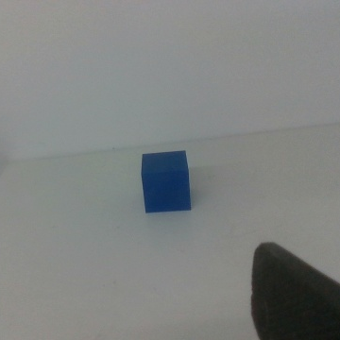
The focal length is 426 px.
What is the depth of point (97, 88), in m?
0.622
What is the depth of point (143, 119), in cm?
64.0
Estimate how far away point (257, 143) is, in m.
0.601
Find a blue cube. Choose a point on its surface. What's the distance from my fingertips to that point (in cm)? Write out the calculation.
Where the fingertips would meet: at (130, 275), depth: about 11.9 cm
Blue cube: at (166, 181), depth: about 45.6 cm
Forward = object depth - fingertip depth = 45.6 - 11.9 = 33.7 cm
Right of the fingertips: about 5.0 cm
Down from the fingertips: about -1.8 cm
Straight-line distance = sqrt(forward^2 + right^2 + down^2) = sqrt(33.7^2 + 5.0^2 + (-1.8)^2) = 34.1 cm
